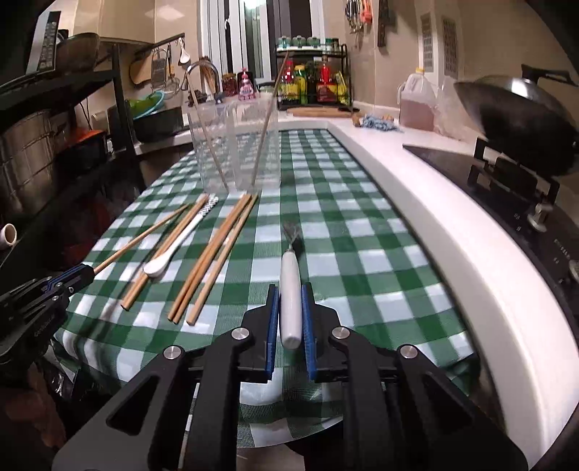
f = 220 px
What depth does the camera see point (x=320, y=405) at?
4.6 inches

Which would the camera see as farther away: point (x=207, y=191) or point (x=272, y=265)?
point (x=207, y=191)

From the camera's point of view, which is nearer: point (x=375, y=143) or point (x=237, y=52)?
point (x=375, y=143)

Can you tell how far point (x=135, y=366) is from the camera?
5.0 inches

